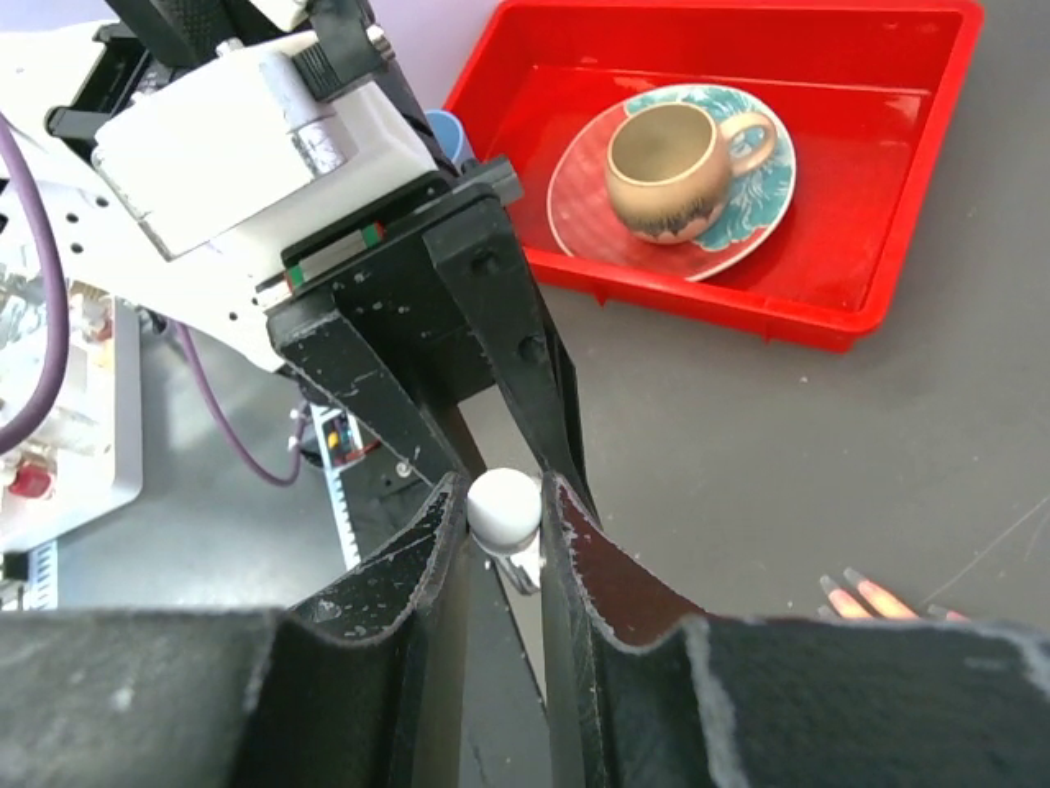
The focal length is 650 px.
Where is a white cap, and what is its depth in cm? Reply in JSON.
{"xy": [504, 501], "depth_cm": 12.8}
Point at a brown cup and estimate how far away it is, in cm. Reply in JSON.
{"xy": [673, 187], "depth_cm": 48.0}
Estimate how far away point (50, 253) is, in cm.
26.3
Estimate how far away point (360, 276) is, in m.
0.171
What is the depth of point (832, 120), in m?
0.568
